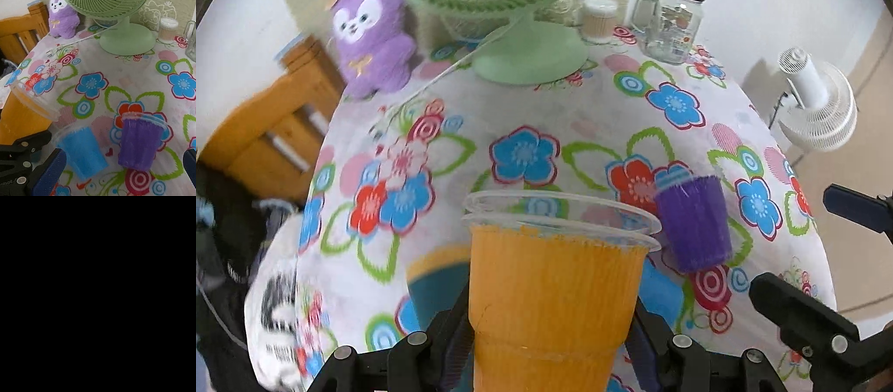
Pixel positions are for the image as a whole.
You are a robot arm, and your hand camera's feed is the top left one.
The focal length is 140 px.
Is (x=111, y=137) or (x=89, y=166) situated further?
(x=111, y=137)

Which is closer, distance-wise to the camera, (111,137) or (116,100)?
(111,137)

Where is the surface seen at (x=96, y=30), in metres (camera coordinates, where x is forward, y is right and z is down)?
(0.490, -0.016, -0.250)

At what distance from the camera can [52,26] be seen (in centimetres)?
46.7

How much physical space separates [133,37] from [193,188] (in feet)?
1.354

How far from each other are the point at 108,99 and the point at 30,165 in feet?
0.756

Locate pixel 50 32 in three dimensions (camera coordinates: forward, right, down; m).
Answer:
(0.502, -0.195, -0.257)

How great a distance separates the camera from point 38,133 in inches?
5.88

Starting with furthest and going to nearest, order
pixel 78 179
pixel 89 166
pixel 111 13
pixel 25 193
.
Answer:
pixel 111 13 → pixel 78 179 → pixel 89 166 → pixel 25 193

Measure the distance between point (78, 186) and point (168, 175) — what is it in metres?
0.163

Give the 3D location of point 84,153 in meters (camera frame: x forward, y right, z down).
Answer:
(0.196, -0.022, 0.080)

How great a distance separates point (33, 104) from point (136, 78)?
0.830 feet

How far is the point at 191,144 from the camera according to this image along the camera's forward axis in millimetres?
217

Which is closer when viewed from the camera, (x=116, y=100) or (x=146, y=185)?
(x=146, y=185)

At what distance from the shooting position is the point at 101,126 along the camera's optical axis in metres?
0.277

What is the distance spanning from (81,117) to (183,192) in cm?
24.9

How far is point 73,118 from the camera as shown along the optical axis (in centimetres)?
29.9

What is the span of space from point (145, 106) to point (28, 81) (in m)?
0.343

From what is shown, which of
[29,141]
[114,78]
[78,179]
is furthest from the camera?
[114,78]

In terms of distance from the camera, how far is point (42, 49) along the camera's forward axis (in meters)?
0.486

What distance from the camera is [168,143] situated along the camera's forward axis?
23.0 cm

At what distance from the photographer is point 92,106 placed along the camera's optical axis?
30.6cm

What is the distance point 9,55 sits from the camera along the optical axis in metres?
0.854
